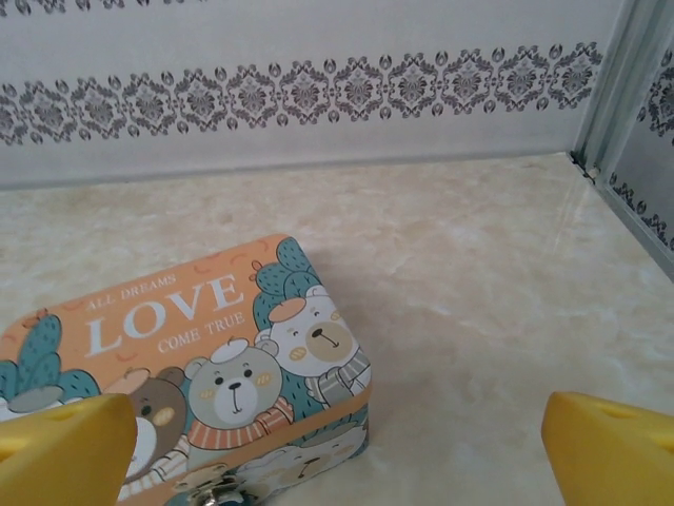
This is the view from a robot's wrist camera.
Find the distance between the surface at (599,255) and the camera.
34.4 centimetres.

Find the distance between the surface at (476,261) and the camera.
34.8 centimetres.

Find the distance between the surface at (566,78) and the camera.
45.4 centimetres.

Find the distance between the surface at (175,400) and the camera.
19.0 centimetres.

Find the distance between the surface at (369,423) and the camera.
25.1 centimetres.

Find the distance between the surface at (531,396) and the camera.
25.6 centimetres.

